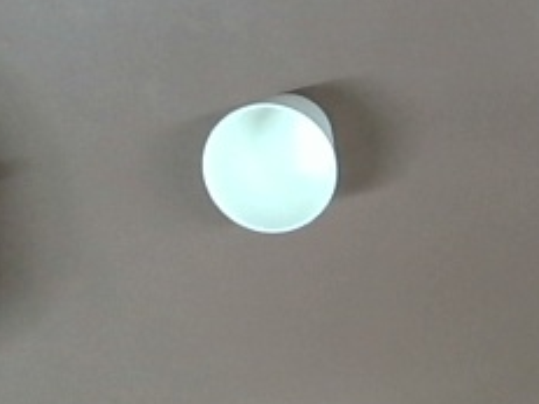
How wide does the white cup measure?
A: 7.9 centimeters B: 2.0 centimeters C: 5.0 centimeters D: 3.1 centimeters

A

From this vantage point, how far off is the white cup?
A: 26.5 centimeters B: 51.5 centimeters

B

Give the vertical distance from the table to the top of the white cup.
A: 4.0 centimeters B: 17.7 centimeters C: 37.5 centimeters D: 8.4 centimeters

D

